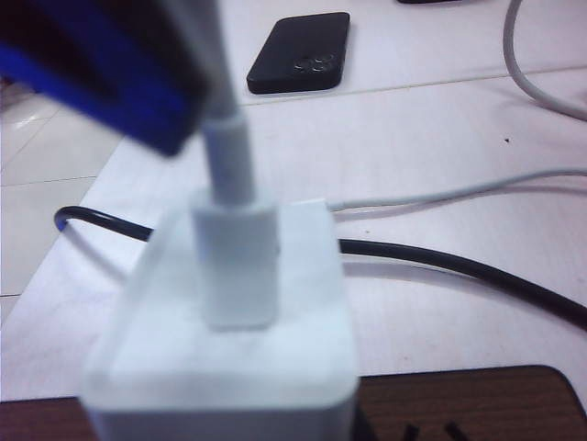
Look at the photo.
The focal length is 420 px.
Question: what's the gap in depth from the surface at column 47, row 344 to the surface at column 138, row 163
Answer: Approximately 11.0cm.

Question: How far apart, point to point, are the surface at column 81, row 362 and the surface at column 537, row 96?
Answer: Approximately 32.4cm.

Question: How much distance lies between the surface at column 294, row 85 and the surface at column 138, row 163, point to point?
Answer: Approximately 14.8cm.

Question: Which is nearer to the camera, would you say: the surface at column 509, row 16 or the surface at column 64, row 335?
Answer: The surface at column 64, row 335.

